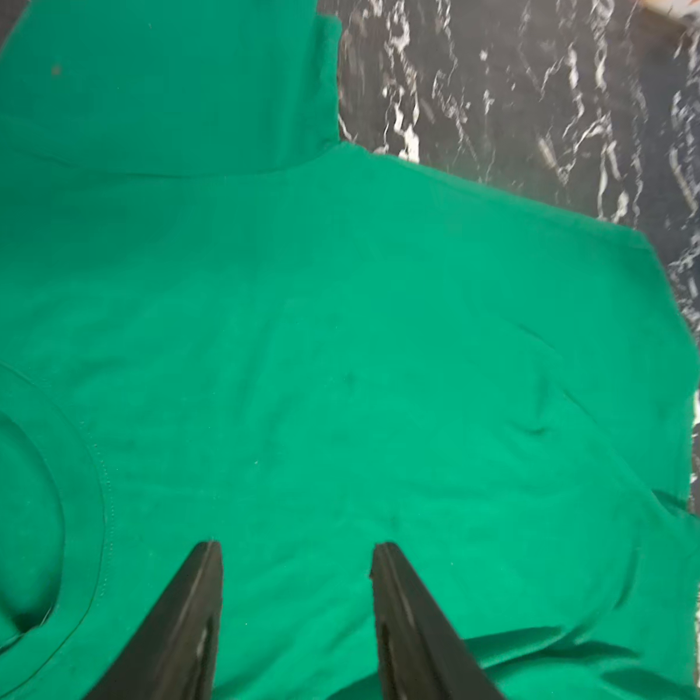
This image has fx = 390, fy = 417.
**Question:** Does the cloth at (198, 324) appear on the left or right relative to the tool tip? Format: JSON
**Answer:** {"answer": "left"}

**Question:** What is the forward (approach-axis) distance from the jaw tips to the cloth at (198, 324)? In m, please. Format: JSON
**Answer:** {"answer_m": 0.142}

